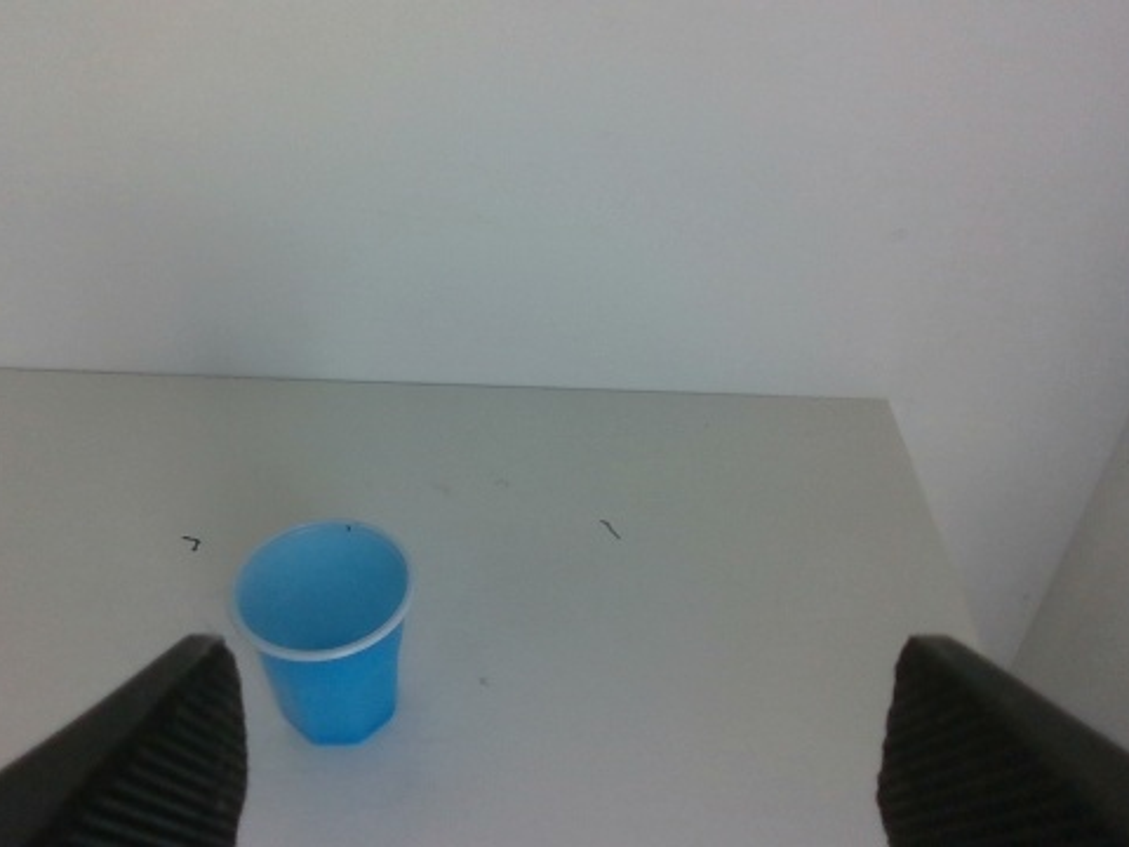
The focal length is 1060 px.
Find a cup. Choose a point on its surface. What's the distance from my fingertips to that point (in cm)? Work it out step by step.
Where the fingertips would meet: at (574, 704), depth ≈ 11.9 cm
Cup: at (323, 579), depth ≈ 45.0 cm
Ahead = object depth − fingertip depth = 45.0 − 11.9 = 33.1 cm
Right of the fingertips ≈ -8.8 cm
Down from the fingertips ≈ 3.6 cm
Total distance = √(ahead² + right² + down²) = √(33.1² + (-8.8)² + 3.6²) = 34.4 cm
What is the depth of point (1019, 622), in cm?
78.0
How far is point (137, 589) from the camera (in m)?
0.52
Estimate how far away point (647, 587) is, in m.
0.53
